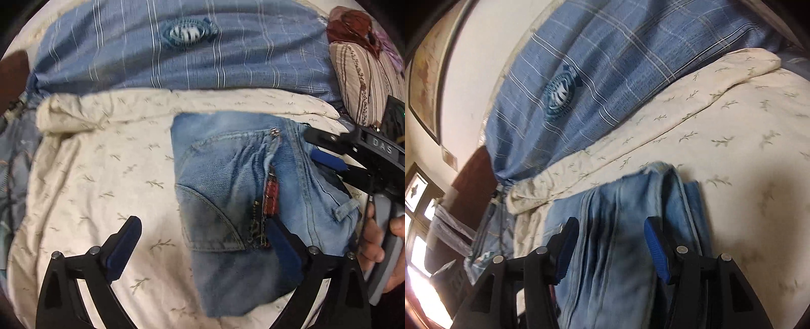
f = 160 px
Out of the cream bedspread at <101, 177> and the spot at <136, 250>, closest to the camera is the spot at <136, 250>.
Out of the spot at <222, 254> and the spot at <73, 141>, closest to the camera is the spot at <222, 254>.
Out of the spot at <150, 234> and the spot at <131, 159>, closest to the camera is the spot at <150, 234>.
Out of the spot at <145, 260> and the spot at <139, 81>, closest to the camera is the spot at <145, 260>.
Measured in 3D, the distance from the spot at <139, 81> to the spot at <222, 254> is 38.7 centimetres.
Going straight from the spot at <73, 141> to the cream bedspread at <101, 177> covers 15.7 centimetres.
